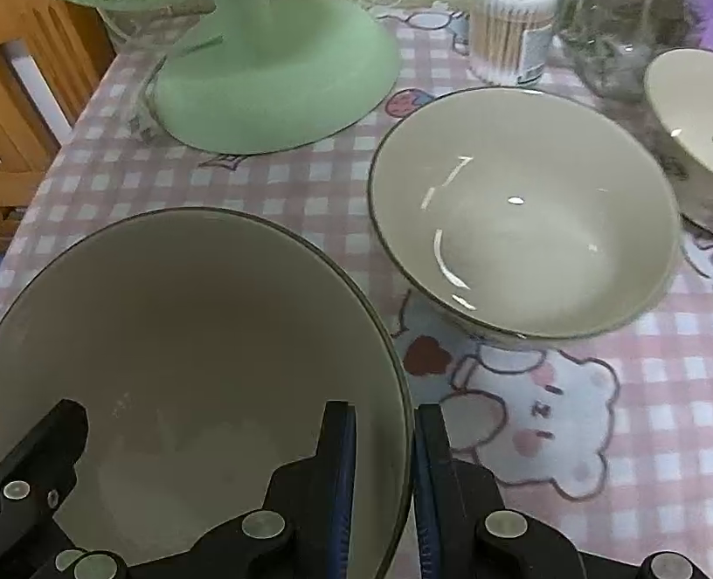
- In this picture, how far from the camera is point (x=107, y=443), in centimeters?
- 15.5 centimeters
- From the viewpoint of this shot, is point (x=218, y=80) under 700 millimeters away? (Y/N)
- Y
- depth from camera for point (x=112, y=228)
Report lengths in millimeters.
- 142 millimeters
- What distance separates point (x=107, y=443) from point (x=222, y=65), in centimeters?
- 26.7 centimeters
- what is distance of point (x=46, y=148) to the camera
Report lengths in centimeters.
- 56.3 centimeters
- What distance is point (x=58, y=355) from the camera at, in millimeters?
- 144 millimeters
